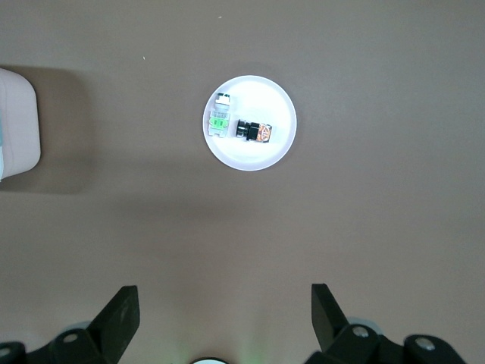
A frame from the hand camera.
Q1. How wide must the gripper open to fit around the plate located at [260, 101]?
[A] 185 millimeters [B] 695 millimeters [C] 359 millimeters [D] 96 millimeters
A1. A

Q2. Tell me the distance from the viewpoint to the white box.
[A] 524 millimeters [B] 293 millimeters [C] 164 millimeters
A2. A

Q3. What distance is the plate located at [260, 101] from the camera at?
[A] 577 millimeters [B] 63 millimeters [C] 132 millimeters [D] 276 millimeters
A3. A

